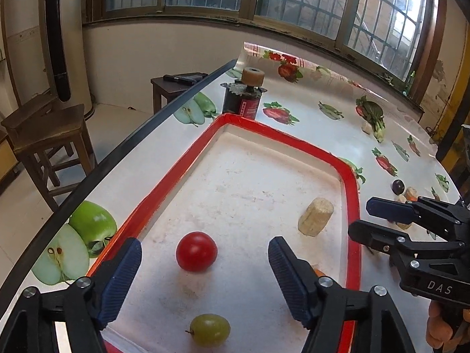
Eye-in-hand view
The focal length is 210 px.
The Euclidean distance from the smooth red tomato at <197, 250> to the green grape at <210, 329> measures 0.06 m.
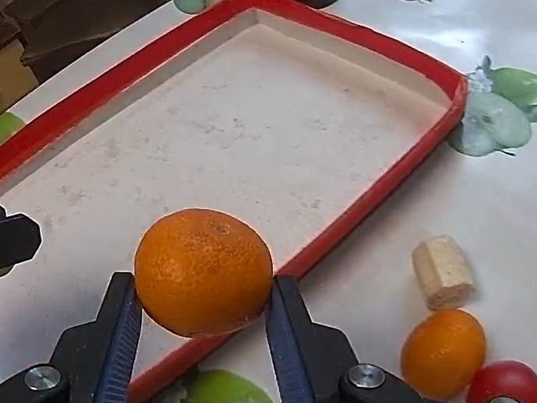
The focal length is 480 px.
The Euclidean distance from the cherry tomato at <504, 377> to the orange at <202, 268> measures 0.12 m.
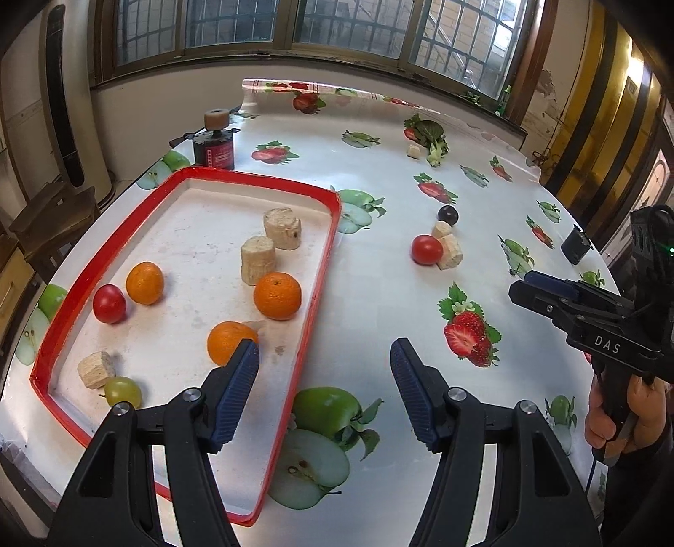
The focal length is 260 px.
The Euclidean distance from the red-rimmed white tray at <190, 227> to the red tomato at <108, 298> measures 0.12 m.
